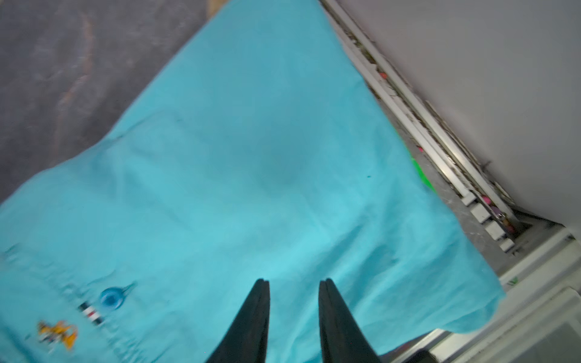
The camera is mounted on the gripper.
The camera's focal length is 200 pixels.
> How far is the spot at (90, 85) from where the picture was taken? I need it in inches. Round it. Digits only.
11
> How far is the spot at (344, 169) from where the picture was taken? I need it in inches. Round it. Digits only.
5
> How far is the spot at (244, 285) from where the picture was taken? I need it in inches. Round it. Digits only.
6
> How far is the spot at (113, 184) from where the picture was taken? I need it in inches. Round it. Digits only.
5
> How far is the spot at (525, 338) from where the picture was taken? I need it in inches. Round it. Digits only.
10
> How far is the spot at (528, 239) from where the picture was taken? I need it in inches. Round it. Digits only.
10
